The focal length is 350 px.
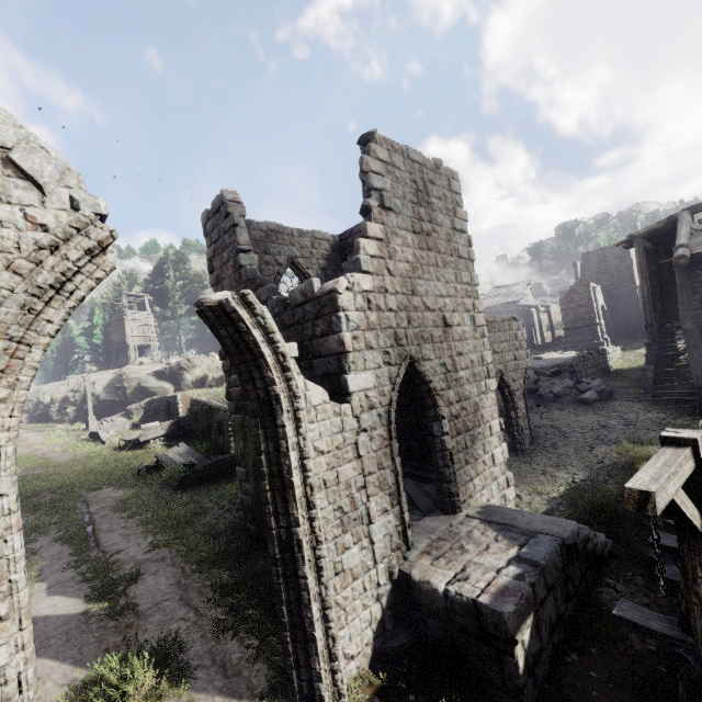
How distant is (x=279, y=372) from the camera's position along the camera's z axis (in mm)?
5844

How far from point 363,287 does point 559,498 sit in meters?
9.65

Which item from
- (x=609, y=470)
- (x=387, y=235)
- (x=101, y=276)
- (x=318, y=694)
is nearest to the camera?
(x=101, y=276)

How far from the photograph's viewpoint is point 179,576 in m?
9.06

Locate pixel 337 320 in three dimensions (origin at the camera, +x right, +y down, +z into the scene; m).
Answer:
(-0.28, -0.61, 7.09)

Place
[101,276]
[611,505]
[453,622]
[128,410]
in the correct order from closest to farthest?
1. [101,276]
2. [453,622]
3. [611,505]
4. [128,410]

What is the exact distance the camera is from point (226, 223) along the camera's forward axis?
33.7ft

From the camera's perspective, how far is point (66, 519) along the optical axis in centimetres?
1285

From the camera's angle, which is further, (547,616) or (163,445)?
(163,445)

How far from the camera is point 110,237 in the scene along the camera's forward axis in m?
4.50

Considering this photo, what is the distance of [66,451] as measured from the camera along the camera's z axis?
2223 centimetres

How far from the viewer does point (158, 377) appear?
34250mm

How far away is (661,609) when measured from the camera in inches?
279

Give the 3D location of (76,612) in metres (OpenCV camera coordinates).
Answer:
(-6.31, 6.01, 8.06)

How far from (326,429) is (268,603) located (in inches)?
178

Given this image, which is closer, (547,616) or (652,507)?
(652,507)

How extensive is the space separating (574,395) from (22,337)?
2154 centimetres

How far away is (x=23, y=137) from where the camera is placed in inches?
160

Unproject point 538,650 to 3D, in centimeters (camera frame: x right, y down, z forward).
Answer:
(309, 496, 581)

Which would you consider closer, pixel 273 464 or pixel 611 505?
pixel 273 464

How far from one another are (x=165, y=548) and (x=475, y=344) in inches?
434

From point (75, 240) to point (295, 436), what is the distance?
3987mm

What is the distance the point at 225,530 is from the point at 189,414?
47.9 feet
